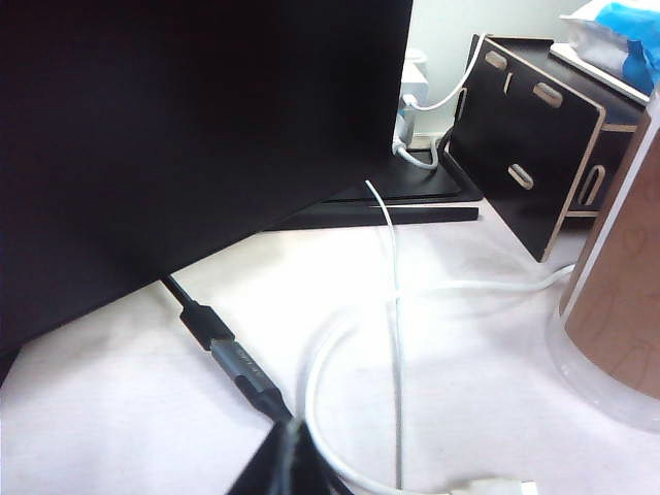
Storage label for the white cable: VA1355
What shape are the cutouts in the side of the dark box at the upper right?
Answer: Rounded slots
I need to know: is point [219, 29] nearer the camera than point [331, 374] is? Yes or no?
Answer: yes
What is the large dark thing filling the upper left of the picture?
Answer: A black panel, like a monitor
Quick one: depth of the black monitor at [186, 123]?
Answer: 213 mm
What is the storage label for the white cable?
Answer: The storage label for the white cable is VA1355.
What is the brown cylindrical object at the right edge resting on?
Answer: It is resting on the white table surface.
